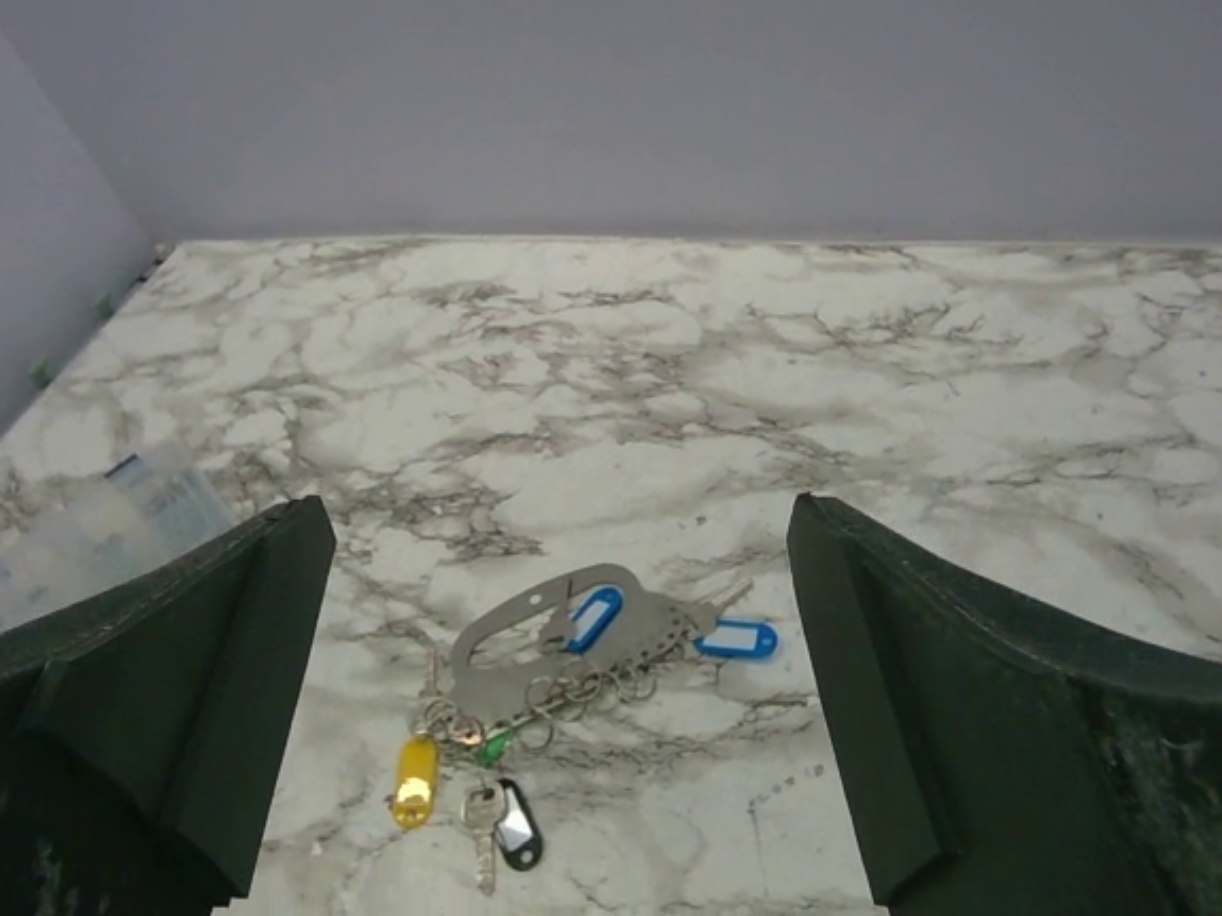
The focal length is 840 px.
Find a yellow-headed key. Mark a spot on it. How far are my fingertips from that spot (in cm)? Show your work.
Where the fingertips would meet: pixel (553, 521), depth ≈ 14.9 cm
Yellow-headed key: pixel (415, 781), depth ≈ 45.4 cm
Ahead = object depth − fingertip depth = 45.4 − 14.9 = 30.5 cm
Right of the fingertips ≈ -8.8 cm
Down from the fingertips ≈ 18.2 cm
Total distance = √(ahead² + right² + down²) = √(30.5² + (-8.8)² + 18.2²) = 36.6 cm
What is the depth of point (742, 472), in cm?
55.4
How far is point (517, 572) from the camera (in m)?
0.54
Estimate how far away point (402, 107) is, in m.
0.73
